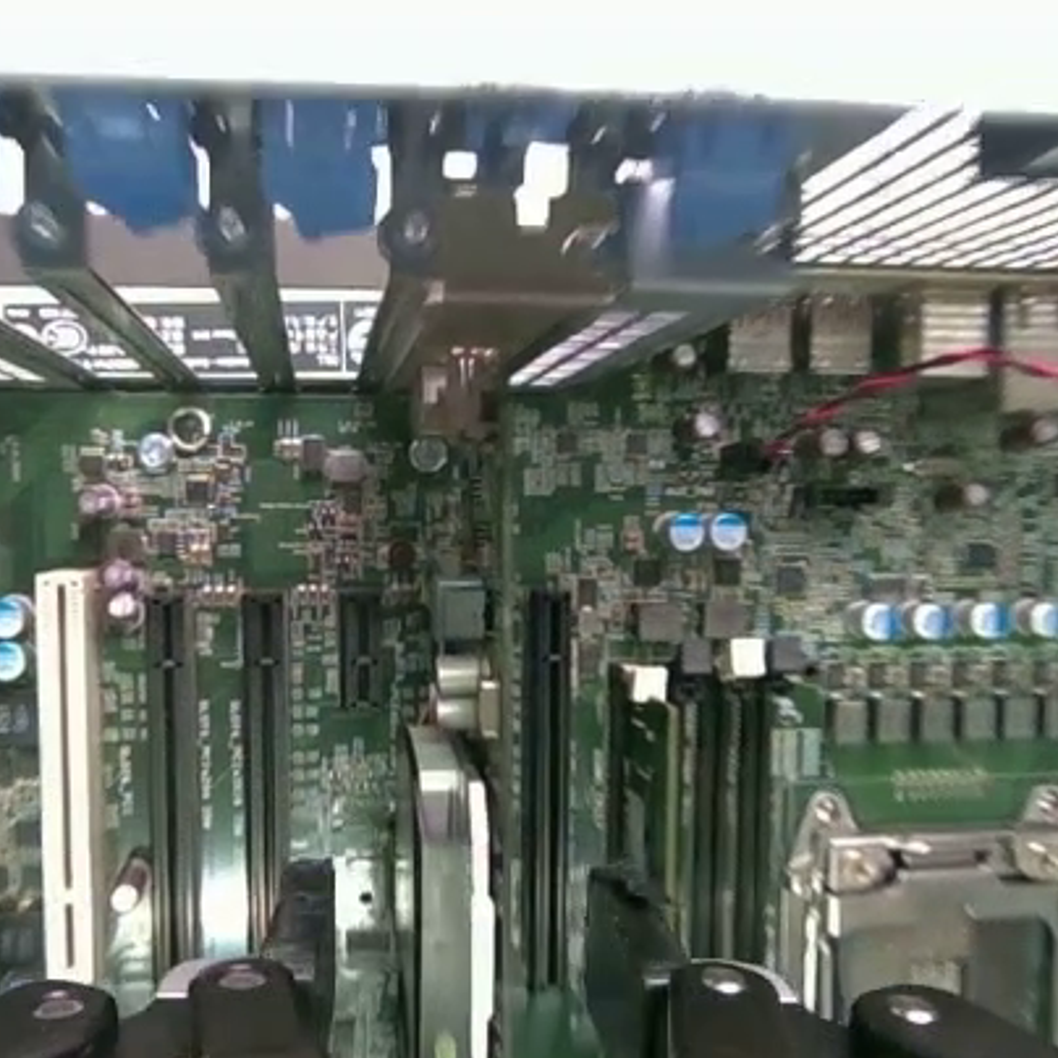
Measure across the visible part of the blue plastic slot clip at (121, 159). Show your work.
Real span ≈ 1.2 cm
Edges: (72, 159), (195, 159)
Span in pixels = 195 - 72 = 123 px
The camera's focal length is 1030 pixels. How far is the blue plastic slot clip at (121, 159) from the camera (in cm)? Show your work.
Depth = focal length · real span / span in pixels = 1030 · 1.2 / 123 = 10.0 cm
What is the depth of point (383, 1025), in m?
0.23
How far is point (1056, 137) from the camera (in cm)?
9.2
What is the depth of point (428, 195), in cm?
11.4
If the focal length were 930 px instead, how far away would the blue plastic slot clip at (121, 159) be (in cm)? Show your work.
Depth = focal length · real span / span in pixels = 930 · 1.2 / 123 = 9.1 cm
